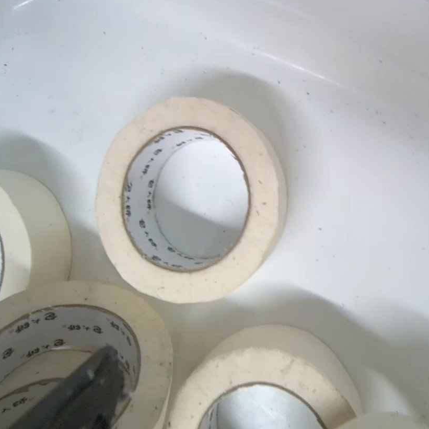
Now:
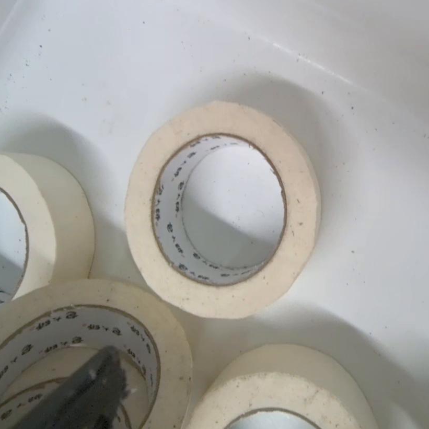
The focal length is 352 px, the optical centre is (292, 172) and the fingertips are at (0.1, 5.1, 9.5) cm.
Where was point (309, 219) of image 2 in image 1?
[272, 198]
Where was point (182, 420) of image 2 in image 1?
[163, 402]
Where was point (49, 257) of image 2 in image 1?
[25, 263]
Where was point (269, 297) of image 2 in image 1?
[240, 276]
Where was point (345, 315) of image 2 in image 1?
[317, 290]
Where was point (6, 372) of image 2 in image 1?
out of view
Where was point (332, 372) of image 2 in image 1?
[308, 344]
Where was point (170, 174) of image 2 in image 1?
[138, 171]
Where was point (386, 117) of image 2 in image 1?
[340, 99]
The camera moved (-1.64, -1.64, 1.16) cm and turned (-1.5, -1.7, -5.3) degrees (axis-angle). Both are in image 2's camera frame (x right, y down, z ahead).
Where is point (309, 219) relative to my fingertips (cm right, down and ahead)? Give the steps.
Same point in image 1: (272, 198)
Lens distortion: small
Without the rotation = (272, 198) rotated by (1.5, 1.7, 5.3) degrees = (281, 187)
Parallax in y = 187 − 219 = -32 px
Pixels from centre = 187 − 172 = 15 px
Depth = (focal length × move down − pixels from centre × move ahead) ÷ parallax = (352 × (-1.64) − 15 × 1.16) ÷ (-32) = (-577.28 − 17.4) ÷ (-32) = -594.68 ÷ (-32) = 18.6 cm
Right of the camera ≈ 0.9 cm
Down from the camera ≈ 2.3 cm
From the fingertips = (right, down, depth) − fingertips = (0.9, 2.3, 18.6) − (0.1, 5.1, 9.5) = (0.8, -2.8, 9.1) cm
Between the fingers? no
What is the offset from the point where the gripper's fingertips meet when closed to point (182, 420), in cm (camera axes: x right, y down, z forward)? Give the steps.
Same point in image 1: (163, 402)
Lens distortion: small
Without the rotation = (163, 402) rotated by (1.5, 1.7, 5.3) degrees = (157, 375)
Parallax in y = 375 − 420 = -45 px
Pixels from centre = 375 − 172 = 203 px
Depth = (focal length × move down − pixels from centre × move ahead) ÷ parallax = (352 × (-1.64) − 203 × 1.16) ÷ (-45) = (-577.28 − 235.48) ÷ (-45) = -812.76 ÷ (-45) = 18.1 cm
Right of the camera ≈ -5.7 cm
Down from the camera ≈ 11.9 cm
From the fingertips = (right, down, depth) − fingertips = (-5.7, 11.9, 18.1) − (0.1, 5.1, 9.5) = (-5.8, 6.8, 8.6) cm
Between the fingers? no
